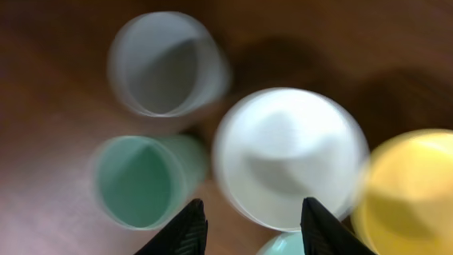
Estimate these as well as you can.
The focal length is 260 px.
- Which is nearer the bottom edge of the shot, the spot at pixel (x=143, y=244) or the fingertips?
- The spot at pixel (x=143, y=244) is nearer the bottom of the shot than the fingertips.
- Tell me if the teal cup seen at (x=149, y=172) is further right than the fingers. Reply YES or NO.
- NO.
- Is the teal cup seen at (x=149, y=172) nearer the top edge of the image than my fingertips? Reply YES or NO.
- YES.
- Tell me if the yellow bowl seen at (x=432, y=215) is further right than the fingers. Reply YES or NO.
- YES.
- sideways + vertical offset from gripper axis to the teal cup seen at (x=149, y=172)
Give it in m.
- Go 0.105 m left and 0.087 m down.
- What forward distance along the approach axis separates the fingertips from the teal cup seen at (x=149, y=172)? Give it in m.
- It's 0.136 m.
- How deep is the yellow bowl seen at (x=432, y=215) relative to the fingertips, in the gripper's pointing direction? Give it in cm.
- About 10.1 cm, forward only.
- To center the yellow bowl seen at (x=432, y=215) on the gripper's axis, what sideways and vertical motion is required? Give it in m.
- Go 0.161 m right and 0.109 m down.
